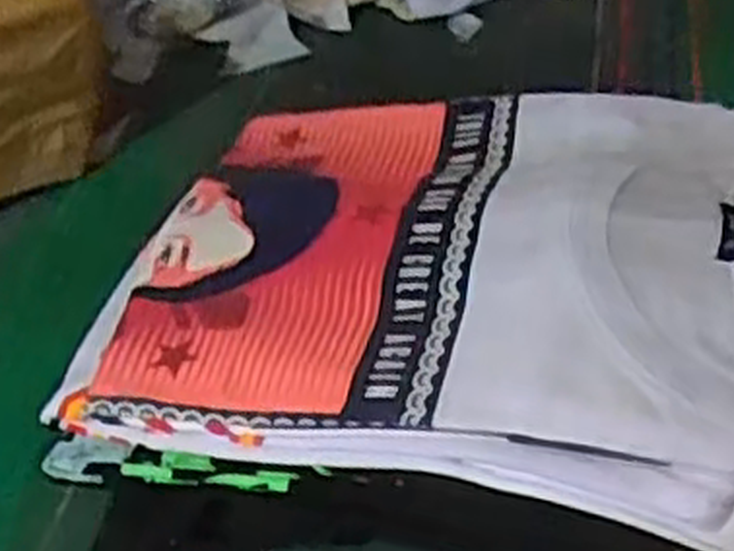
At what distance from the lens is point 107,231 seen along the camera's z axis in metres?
0.706

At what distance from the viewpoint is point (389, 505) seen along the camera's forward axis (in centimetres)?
42.4

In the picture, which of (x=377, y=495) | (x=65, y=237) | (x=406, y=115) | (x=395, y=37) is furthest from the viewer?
(x=395, y=37)

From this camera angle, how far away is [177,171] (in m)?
0.741

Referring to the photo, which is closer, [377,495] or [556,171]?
[377,495]

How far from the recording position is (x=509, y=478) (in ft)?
1.298

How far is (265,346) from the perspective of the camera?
44.6 cm

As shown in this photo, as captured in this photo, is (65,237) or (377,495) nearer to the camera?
(377,495)

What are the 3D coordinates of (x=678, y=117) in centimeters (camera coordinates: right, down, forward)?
(14.1, -7.1, 51.9)

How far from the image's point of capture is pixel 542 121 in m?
0.532

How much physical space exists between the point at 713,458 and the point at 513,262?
0.361 ft

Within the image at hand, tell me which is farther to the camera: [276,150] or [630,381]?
[276,150]

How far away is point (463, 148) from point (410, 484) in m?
0.185

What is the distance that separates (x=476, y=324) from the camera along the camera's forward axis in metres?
0.422

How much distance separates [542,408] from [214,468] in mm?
135

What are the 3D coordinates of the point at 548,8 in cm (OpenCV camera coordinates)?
(12.9, -18.7, 82.8)

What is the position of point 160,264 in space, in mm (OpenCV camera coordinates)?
(-87, -4, 488)

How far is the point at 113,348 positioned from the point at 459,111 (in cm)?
20.2

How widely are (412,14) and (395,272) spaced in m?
0.416

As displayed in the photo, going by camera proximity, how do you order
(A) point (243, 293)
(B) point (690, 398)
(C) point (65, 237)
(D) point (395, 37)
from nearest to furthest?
1. (B) point (690, 398)
2. (A) point (243, 293)
3. (C) point (65, 237)
4. (D) point (395, 37)

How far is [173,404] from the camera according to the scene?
0.435 m

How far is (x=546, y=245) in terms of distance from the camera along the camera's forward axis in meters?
0.444

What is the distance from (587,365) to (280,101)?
0.448 m
